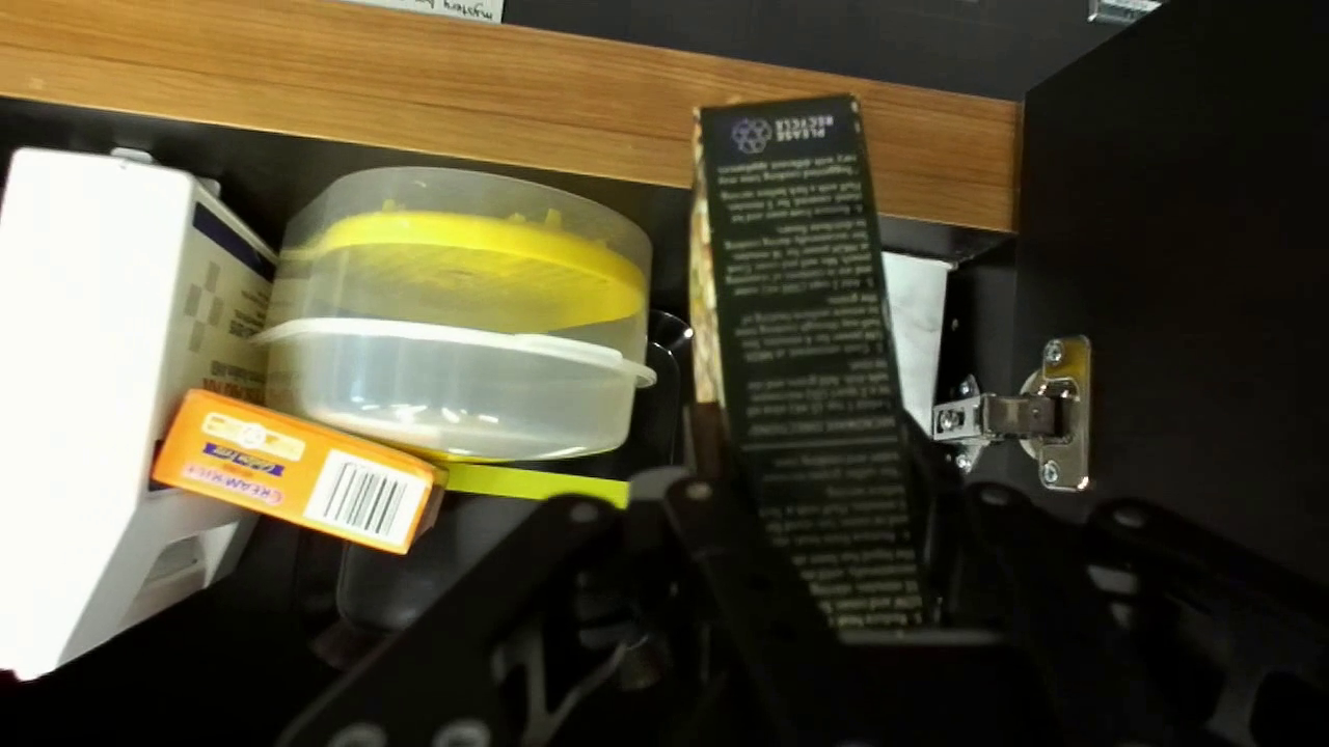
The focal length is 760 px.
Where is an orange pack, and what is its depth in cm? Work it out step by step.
Pixel: (302, 472)
Edges: (286, 519), (314, 425)
Apparent span = √((314 - 286)² + (519 - 425)²) = 98 px
Physical span ≈ 3.9 cm
Depth = focal length · physical span / apparent span = 760 · 3.9 / 98 = 30.2 cm
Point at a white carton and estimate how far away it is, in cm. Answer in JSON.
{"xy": [93, 341], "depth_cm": 29.6}
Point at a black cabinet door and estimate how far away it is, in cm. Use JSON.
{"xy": [1195, 291], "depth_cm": 21.6}
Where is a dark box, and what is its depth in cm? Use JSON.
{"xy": [798, 312], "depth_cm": 14.2}
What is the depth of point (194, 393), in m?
0.31
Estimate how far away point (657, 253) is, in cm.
39.5
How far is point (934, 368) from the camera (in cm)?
34.2
